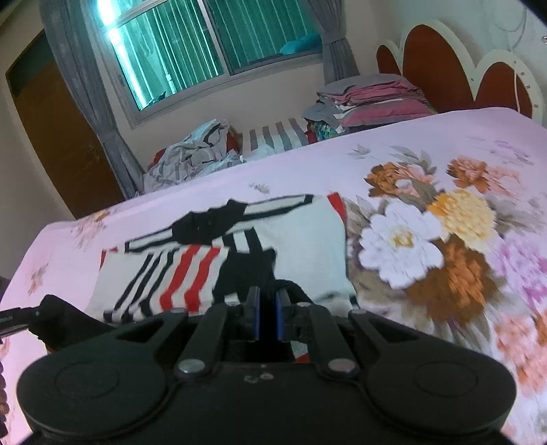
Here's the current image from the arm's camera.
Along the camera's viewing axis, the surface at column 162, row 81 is 2.34 metres out.
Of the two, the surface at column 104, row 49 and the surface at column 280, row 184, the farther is the surface at column 104, row 49.
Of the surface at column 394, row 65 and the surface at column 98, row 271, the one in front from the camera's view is the surface at column 98, row 271.
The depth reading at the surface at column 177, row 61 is 2.23 metres.
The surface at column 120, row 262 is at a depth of 0.44 metres.
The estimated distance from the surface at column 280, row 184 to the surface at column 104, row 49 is 2.08 metres.
